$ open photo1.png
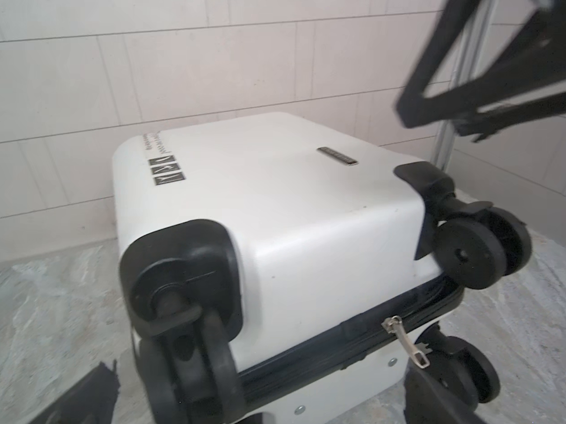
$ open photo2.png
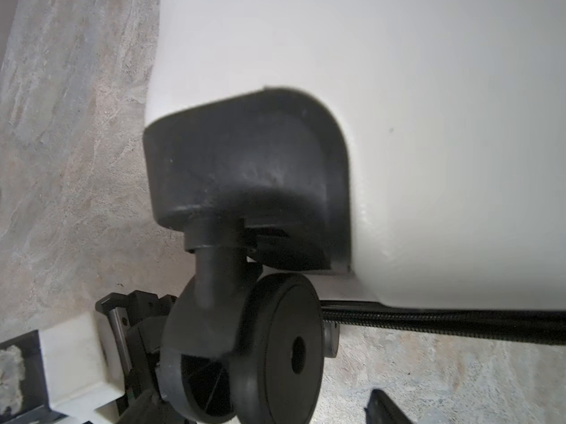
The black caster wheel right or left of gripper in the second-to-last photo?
Right.
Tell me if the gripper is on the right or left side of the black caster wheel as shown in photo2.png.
Right.
